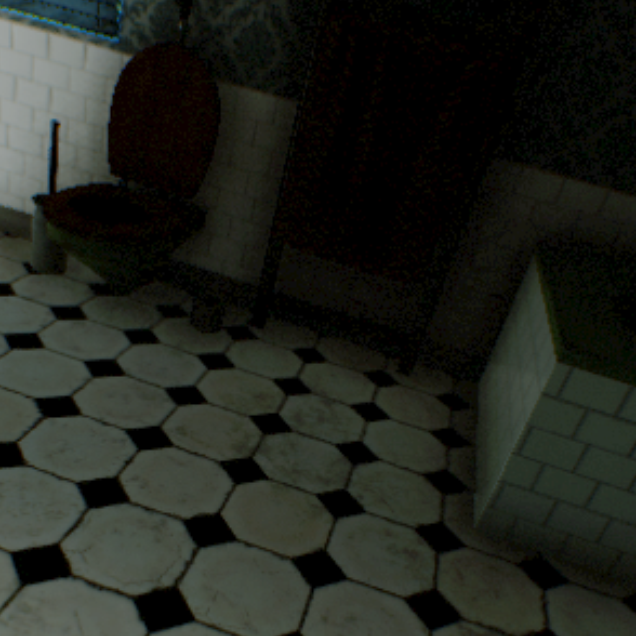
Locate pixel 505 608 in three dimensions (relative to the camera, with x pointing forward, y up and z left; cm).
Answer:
(235, -104, -66)

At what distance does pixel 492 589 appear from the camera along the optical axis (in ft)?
7.96

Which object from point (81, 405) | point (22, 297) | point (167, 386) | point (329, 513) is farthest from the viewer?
point (22, 297)

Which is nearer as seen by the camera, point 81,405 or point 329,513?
point 329,513

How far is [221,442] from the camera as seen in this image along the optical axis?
287cm

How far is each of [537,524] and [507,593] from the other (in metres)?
0.35

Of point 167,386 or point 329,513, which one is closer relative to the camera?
point 329,513

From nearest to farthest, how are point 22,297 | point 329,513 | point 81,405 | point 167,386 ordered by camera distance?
1. point 329,513
2. point 81,405
3. point 167,386
4. point 22,297

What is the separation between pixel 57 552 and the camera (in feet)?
6.78

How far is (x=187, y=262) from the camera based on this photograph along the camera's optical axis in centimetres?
423

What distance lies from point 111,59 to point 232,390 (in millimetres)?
1946

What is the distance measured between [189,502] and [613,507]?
5.23ft

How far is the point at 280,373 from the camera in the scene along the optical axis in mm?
3587

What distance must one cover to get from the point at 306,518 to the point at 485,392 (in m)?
1.53

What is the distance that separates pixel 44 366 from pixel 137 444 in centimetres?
69

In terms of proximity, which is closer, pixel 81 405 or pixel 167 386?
pixel 81 405

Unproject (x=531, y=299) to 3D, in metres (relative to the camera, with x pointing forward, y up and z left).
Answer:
(3.39, 0.05, -1.00)

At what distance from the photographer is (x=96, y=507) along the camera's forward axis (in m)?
2.31

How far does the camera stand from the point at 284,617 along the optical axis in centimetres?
205

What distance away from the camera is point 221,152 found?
13.1ft

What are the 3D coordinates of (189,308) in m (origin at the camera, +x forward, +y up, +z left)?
(4.05, 0.03, 0.75)

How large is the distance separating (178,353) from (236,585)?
1598mm

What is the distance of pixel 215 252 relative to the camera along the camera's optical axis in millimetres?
4171
